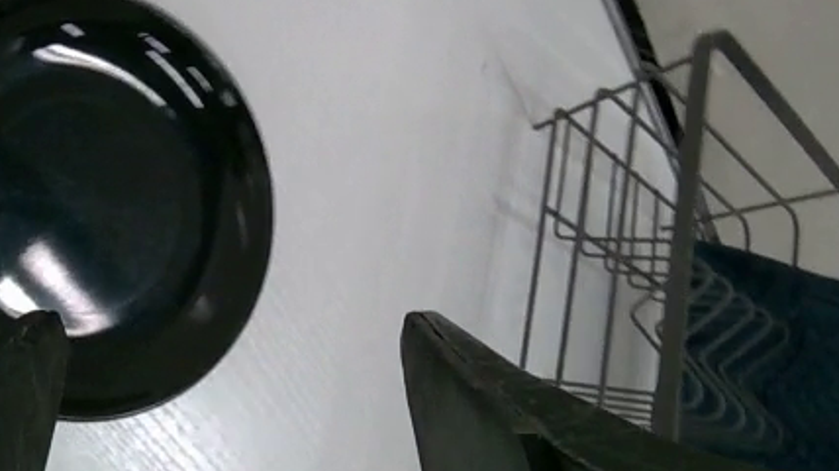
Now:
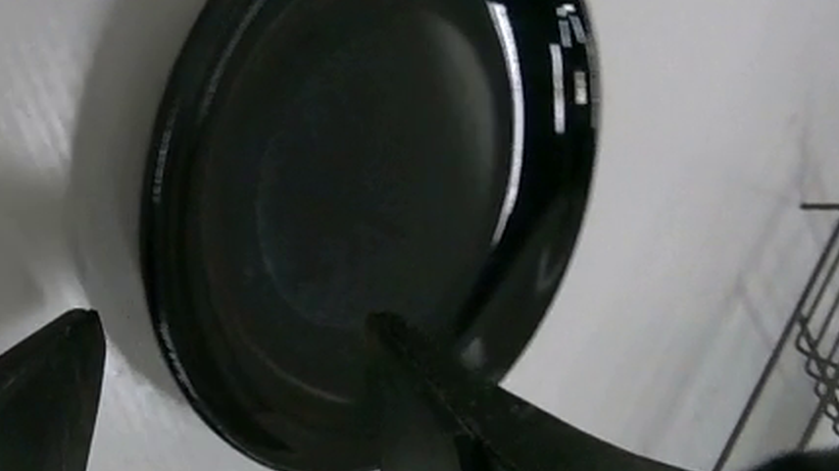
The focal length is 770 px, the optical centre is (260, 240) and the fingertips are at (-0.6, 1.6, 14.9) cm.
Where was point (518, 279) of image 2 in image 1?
[226, 237]
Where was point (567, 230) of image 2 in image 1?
[251, 190]
